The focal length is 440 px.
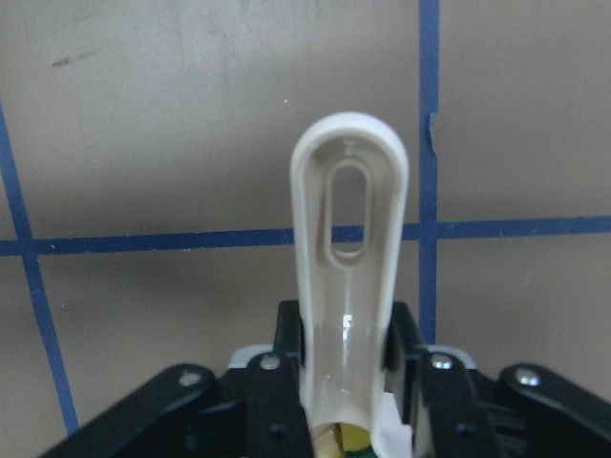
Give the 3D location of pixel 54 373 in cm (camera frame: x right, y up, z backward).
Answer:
(-16.5, -9.5, -28.6)

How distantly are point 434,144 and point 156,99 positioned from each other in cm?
15.5

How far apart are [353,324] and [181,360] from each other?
16.4 centimetres

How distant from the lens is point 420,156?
9.52 inches

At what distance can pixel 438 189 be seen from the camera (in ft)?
0.800

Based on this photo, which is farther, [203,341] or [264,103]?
[203,341]

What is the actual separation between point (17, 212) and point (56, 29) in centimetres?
11.0

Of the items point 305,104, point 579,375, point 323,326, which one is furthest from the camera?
point 579,375

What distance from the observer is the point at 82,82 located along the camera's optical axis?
0.811 feet

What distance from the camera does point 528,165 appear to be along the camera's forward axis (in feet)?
0.782

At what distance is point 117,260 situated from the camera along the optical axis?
26.7 cm

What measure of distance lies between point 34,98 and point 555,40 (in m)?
0.285

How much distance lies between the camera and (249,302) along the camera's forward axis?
0.870 ft

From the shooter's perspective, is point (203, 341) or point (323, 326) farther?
point (203, 341)

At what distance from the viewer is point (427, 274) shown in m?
0.255

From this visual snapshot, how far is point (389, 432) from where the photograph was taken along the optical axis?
0.160m

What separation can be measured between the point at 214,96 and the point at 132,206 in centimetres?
8.0

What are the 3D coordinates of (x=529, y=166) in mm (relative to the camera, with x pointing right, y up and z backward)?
(119, 33, -238)

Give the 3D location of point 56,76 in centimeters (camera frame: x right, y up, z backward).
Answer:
(-14.2, 8.5, -24.8)

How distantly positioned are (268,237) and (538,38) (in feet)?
0.583

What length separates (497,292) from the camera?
0.253 metres

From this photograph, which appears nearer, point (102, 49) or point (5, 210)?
point (102, 49)

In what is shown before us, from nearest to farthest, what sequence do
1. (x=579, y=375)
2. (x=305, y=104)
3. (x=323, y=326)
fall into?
1. (x=323, y=326)
2. (x=305, y=104)
3. (x=579, y=375)
